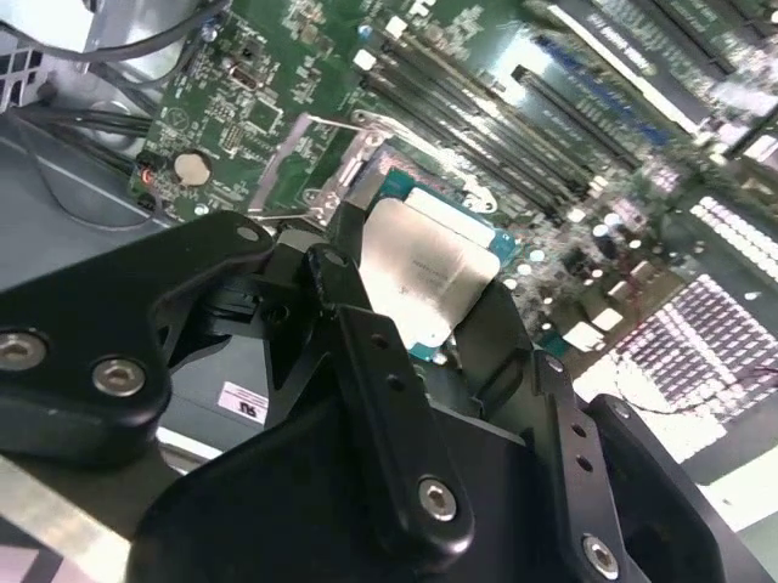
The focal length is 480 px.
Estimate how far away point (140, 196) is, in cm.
29.3
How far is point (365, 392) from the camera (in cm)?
7.3
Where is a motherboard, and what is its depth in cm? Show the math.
Location: (563, 120)
Edge pixels: (137, 166), (717, 166)
Apparent size = 717 - 137 = 580 px
True size ~ 29.5 cm
Depth = focal length * true size / apparent size = 480 * 29.5 / 580 = 24.4 cm
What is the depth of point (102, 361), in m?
0.062
